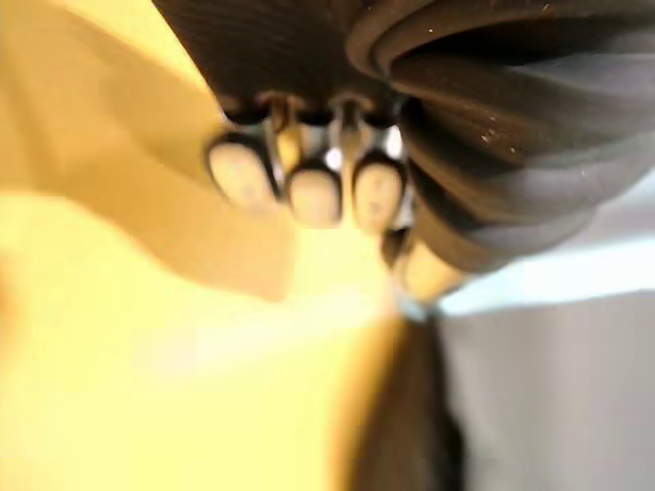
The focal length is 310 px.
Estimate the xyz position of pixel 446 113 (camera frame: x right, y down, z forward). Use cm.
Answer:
(1.8, -2.3, 5.2)

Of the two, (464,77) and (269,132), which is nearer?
(464,77)

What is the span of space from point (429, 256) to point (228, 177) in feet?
0.201

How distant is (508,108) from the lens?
0.044 metres

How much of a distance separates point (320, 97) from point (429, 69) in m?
0.036

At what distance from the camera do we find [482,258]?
6.8 cm

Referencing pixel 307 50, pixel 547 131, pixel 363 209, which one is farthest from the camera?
pixel 363 209

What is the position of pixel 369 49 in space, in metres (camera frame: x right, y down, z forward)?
(0.006, -0.038, 0.058)

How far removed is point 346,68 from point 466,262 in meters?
0.053

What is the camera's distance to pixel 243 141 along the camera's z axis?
0.084 metres

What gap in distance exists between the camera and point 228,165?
0.288 feet

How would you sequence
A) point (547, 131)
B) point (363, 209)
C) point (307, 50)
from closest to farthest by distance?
point (547, 131)
point (307, 50)
point (363, 209)

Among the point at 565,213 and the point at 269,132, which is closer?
the point at 565,213

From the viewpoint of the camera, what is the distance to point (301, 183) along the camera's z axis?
0.096 m

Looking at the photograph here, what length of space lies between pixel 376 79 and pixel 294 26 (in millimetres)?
21

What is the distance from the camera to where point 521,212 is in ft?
0.182

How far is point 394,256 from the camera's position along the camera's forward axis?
11.2 cm

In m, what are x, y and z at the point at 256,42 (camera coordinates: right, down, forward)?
(-0.017, -0.045, 0.067)

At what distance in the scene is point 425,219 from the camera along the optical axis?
0.070 metres

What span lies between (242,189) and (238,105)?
0.024 metres

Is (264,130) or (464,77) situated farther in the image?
(264,130)

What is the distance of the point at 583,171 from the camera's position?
0.052m

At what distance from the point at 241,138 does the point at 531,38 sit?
67mm
